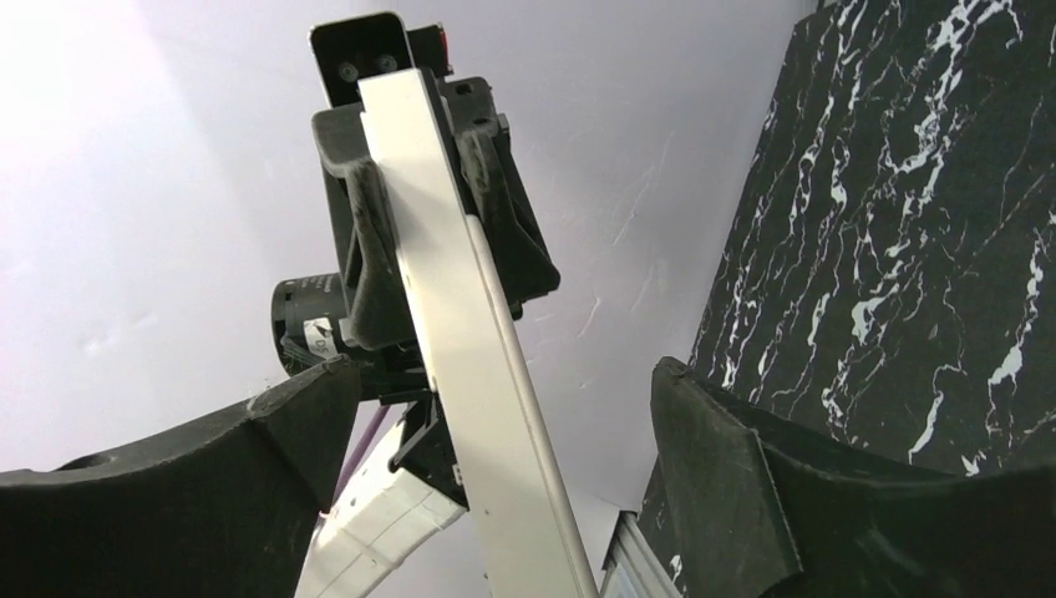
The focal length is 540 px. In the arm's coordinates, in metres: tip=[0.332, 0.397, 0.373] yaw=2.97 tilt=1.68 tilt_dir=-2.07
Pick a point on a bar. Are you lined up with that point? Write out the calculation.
Bar: at (437, 249)
Spot straight below the gripper: right of the picture
Error right in the picture ~ 0.028 m, after correcting for the viewing angle (in raw pixels, the point is left of the landing spot)
Error up in the picture ~ 0.004 m
Picture right, in the arm's axes = (cos(yaw), sin(yaw)) = (cos(2.97), sin(2.97)) = (-0.985, 0.171)
Picture up, in the arm's axes = (-sin(yaw), cos(yaw)) = (-0.171, -0.985)
Move = error right * picture right + error up * picture up = 0.028 * (-0.985, 0.171) + 0.004 * (-0.171, -0.985) = (-0.028, 0.001) m
Goal = tip + move = (0.332, 0.397) + (-0.028, 0.001) = (0.304, 0.398) m
Length of the move = sqrt((-0.028)**2 + 0.001**2) = 0.028 m
Lined up (within 0.02 m)? 0.028 >= 0.02, so no
